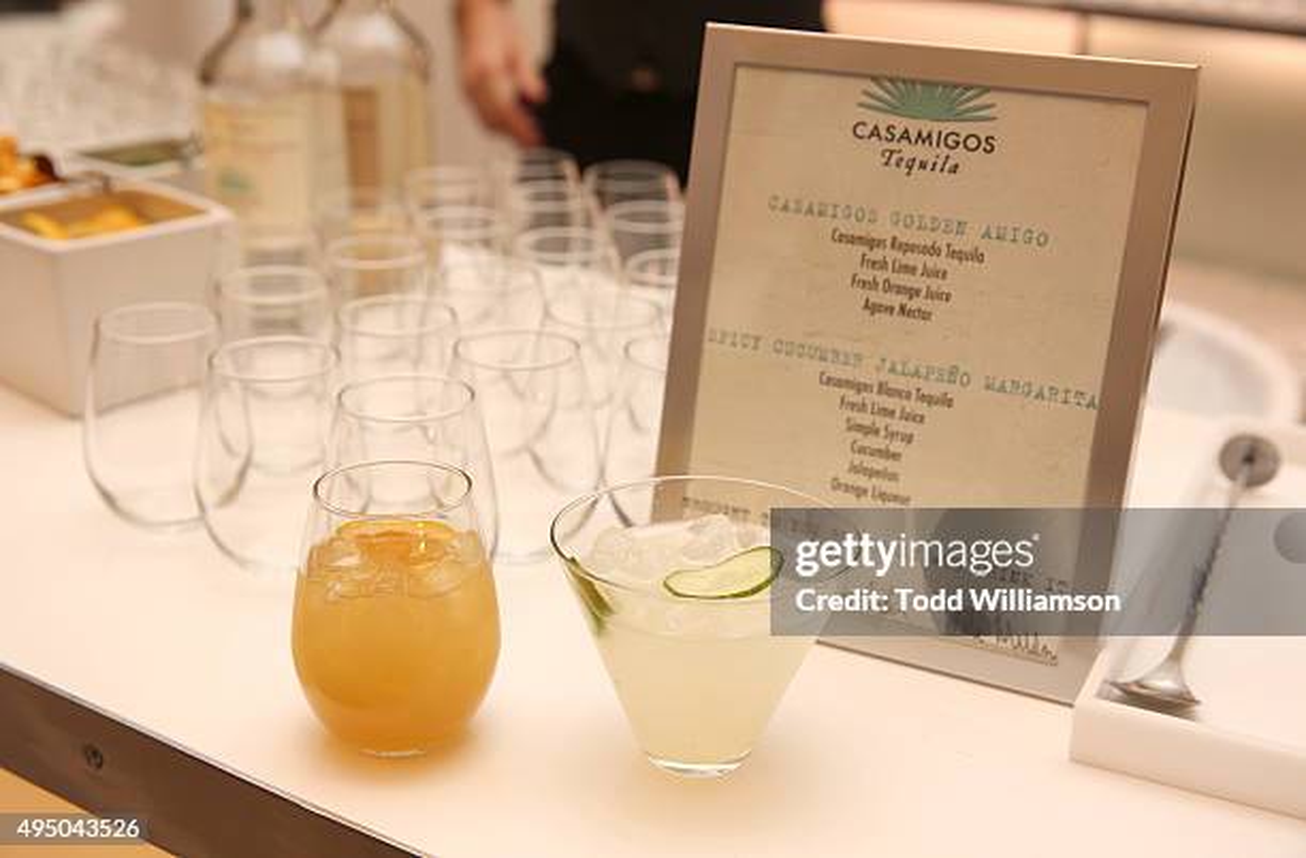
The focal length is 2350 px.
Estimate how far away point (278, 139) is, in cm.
135.1
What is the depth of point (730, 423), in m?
1.028
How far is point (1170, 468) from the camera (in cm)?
118.9
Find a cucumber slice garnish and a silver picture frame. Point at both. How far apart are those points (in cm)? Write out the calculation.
Cucumber slice garnish: at (728, 577), depth ≈ 87.8 cm
Silver picture frame: at (1125, 312), depth ≈ 94.1 cm
Gap across the image ≈ 19.0 cm
Depth gap = 94.1 - 87.8 = 6.3 cm
Straight-line distance = √(gap across the image² + depth gap²) = √(19.0² + 6.3²) = 20.0 cm
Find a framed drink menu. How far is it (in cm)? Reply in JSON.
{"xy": [927, 282], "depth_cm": 97.9}
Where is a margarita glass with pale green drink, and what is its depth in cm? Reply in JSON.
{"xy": [688, 611], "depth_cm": 86.1}
